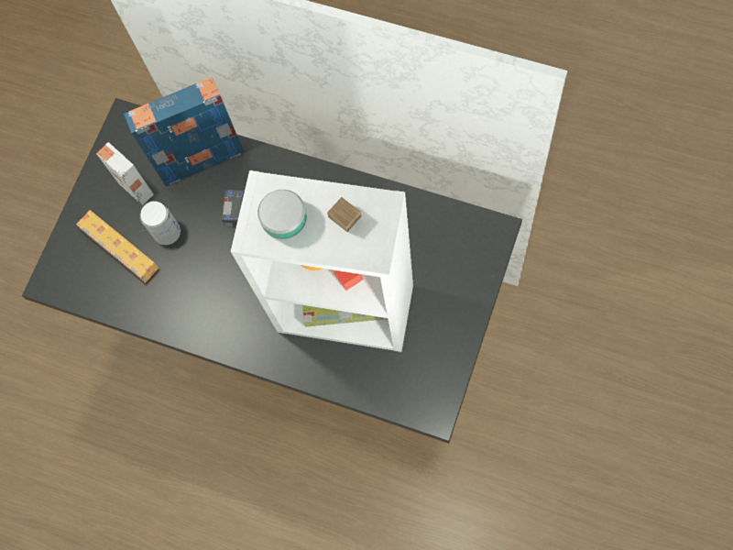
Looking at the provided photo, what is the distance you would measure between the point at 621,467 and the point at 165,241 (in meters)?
1.583

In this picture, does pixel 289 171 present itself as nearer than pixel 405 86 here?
No

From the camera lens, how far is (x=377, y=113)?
96.93 inches

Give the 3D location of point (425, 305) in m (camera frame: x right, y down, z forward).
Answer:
(0.135, 0.070, 2.312)

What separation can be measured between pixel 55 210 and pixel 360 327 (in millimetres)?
1646

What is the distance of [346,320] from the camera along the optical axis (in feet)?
7.455

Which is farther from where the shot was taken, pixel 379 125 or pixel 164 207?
pixel 379 125

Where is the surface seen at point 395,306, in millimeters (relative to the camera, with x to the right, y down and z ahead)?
(56, 61, 1967)

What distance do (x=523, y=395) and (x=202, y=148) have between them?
4.500ft

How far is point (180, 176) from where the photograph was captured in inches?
96.06

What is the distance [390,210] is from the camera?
180.9 cm

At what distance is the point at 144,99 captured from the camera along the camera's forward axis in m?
3.614

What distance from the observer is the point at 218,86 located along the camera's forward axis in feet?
8.670

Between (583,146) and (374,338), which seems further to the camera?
(583,146)

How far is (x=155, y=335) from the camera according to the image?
2.335 m

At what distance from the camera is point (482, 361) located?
10.570 feet

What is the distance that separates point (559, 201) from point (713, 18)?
34.94 inches
